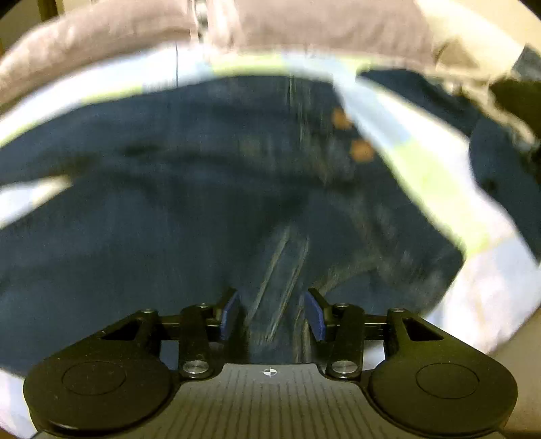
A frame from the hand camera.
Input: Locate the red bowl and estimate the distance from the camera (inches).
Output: Not visible
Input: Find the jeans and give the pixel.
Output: (x=203, y=209)
